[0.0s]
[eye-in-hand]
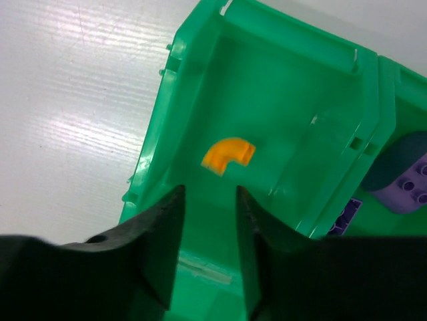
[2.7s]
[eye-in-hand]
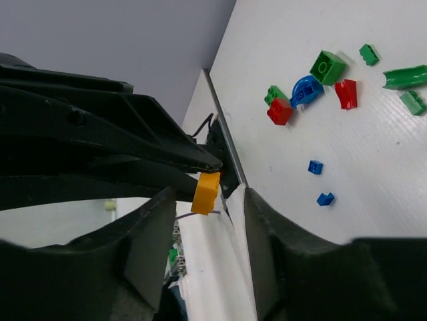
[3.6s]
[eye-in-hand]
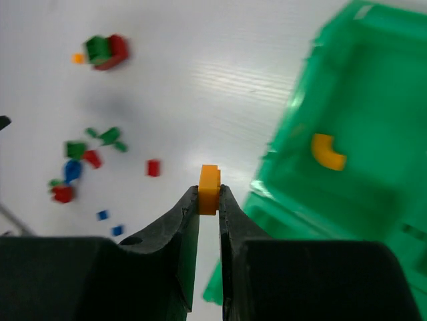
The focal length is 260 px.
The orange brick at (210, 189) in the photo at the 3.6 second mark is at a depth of 14.0 cm.
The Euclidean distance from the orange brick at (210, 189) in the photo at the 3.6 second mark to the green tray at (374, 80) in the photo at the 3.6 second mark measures 20.5 cm.
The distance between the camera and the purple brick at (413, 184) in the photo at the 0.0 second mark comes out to 19.0 cm.
